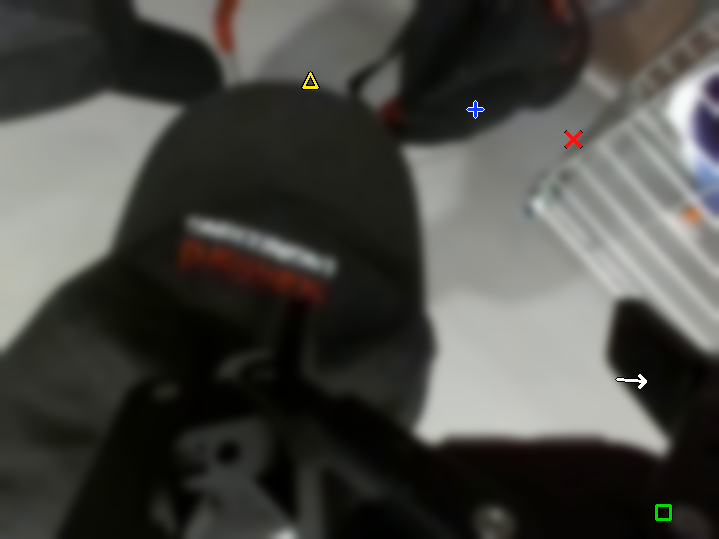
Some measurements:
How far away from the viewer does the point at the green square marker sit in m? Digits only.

0.071

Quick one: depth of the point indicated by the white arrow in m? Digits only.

0.141

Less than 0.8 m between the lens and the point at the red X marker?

no

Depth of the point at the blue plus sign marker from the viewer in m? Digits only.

0.448

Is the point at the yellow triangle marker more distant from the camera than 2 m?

no

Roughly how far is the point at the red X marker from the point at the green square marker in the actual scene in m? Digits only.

1.272

